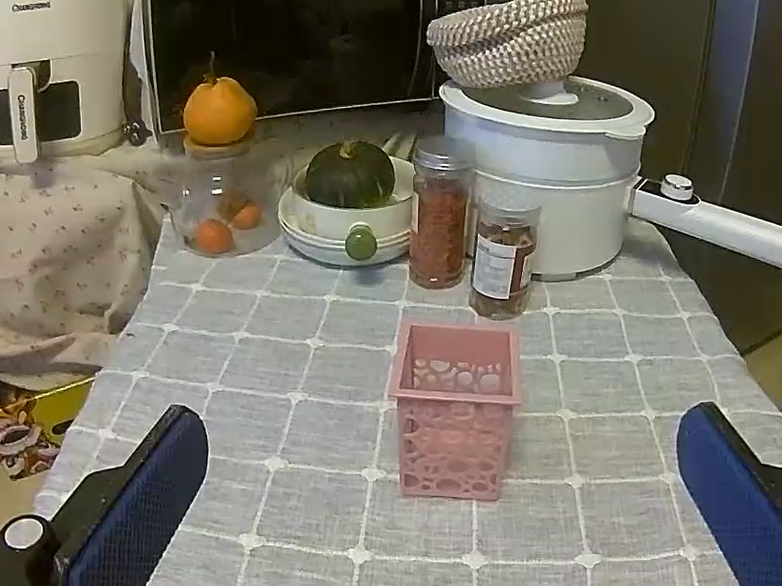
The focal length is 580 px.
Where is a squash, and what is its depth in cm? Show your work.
Pixel: (349, 173)
Edges: (305, 174), (394, 174)
Span in the image = 394 - 305 = 89 px
True span ≈ 9.9 cm
Distance = focal length × true span / span in the image = 580 × 9.9 / 89 = 64.5 cm
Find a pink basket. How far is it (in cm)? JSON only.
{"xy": [443, 401], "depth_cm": 32.9}
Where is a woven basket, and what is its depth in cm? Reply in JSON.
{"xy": [531, 37], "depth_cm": 54.1}
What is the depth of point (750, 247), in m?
0.531
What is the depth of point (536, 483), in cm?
38.9
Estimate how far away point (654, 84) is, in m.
0.751
